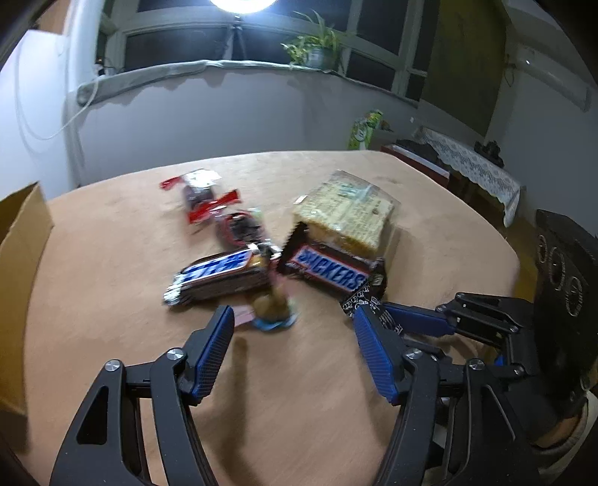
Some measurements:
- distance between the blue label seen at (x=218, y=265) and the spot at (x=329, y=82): 88.0 cm
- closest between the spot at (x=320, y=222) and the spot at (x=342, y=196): The spot at (x=320, y=222)
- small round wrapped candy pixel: (x=271, y=308)
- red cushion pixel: Red cushion not visible
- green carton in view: Yes
